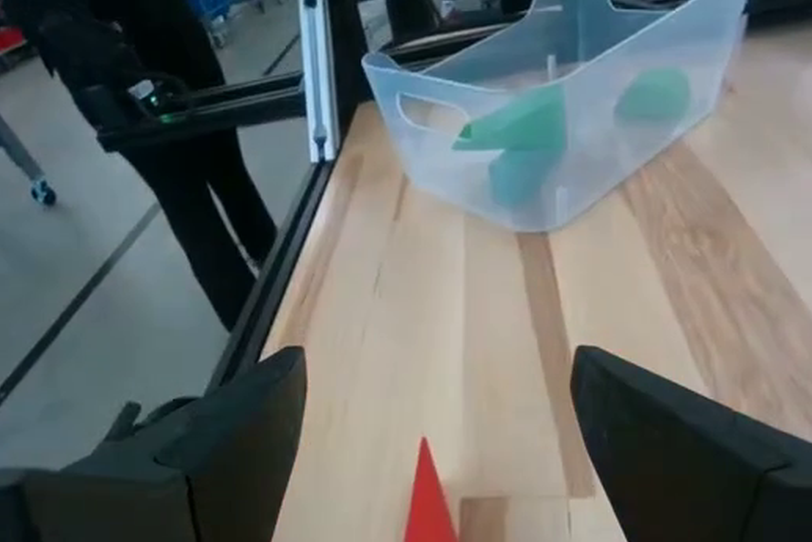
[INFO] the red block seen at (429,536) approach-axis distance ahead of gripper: 9 mm.
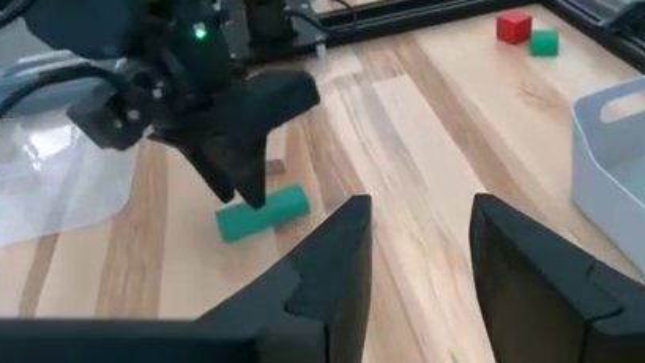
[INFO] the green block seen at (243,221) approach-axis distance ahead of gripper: 256 mm.
